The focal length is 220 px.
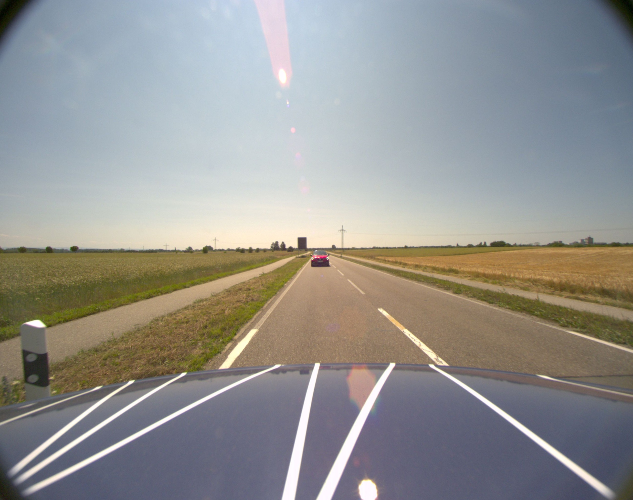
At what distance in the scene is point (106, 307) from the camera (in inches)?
319

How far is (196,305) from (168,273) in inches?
301

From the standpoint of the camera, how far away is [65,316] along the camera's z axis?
7034mm

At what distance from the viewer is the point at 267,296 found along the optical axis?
810cm

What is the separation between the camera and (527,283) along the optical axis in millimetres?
12388

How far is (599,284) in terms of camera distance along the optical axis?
9.65 m

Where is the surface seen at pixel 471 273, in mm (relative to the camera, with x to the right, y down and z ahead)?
(11906, 1644, 17257)

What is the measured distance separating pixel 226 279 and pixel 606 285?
1997 cm

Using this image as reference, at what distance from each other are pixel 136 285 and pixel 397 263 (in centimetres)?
2984

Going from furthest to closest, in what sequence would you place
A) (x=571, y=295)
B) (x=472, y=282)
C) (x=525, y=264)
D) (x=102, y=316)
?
(x=525, y=264) > (x=472, y=282) > (x=571, y=295) > (x=102, y=316)

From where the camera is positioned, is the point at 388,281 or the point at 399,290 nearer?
the point at 399,290

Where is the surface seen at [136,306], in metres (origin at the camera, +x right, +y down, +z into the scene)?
(-7.04, 2.10, 8.62)

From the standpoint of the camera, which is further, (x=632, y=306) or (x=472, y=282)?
(x=472, y=282)

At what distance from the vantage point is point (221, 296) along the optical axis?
9.25 m

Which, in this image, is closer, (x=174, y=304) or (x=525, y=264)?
(x=174, y=304)

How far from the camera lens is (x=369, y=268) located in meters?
18.9

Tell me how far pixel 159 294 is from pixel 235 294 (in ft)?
13.6

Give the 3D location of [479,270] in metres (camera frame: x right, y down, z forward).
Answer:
(12.03, 1.36, 16.59)

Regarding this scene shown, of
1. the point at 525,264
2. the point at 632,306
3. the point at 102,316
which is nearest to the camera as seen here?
the point at 102,316

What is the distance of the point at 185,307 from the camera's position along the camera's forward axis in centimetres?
817

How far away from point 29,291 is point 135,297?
9.32 feet

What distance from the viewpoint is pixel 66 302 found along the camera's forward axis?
7.94 m

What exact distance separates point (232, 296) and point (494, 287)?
13.9m
